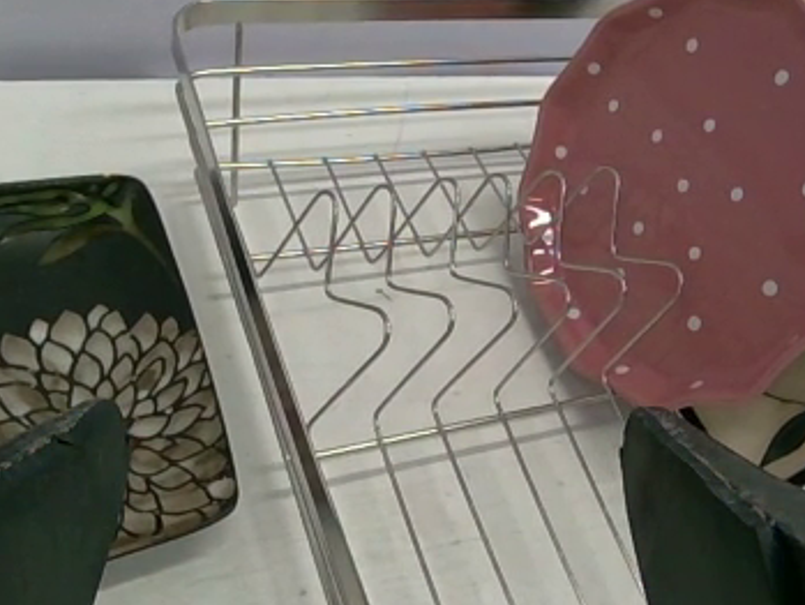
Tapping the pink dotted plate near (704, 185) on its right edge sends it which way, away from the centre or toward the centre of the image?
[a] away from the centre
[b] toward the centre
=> b
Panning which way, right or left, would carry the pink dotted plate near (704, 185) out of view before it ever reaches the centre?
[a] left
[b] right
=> a
